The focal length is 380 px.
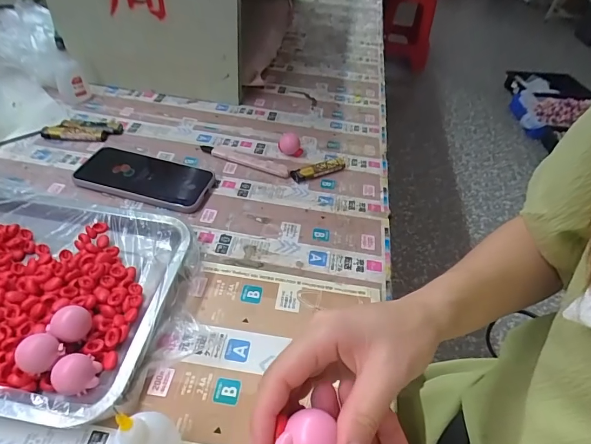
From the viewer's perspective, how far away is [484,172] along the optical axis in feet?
6.258

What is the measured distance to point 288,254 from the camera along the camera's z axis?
42.6 cm

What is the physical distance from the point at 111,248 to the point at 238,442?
22.4 centimetres

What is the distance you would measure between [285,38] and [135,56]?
408 millimetres

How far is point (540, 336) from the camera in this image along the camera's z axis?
1.196 feet

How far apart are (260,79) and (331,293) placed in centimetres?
45.2

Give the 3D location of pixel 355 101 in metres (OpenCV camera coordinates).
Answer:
(0.109, -0.218, 0.695)

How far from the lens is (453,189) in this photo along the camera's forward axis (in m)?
1.803

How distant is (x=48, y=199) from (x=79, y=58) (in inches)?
14.28

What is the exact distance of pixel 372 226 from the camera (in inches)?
18.41

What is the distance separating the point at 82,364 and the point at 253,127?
418 millimetres

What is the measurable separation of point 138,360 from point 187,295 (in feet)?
0.256

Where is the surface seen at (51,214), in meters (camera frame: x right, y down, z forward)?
(-0.270, -0.008, 0.424)

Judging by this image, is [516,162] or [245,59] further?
[516,162]

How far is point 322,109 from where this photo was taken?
25.98 inches

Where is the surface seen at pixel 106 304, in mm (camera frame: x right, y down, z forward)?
(-173, 75, 350)

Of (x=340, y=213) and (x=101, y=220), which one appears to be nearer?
(x=101, y=220)

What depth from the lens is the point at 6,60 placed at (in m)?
0.607

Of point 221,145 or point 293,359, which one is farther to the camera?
point 221,145

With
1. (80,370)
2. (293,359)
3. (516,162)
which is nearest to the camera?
(293,359)

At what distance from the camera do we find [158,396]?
0.308 m

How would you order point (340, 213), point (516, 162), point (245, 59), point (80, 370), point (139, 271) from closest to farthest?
point (80, 370) < point (139, 271) < point (340, 213) < point (245, 59) < point (516, 162)

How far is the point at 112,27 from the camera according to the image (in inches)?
24.13
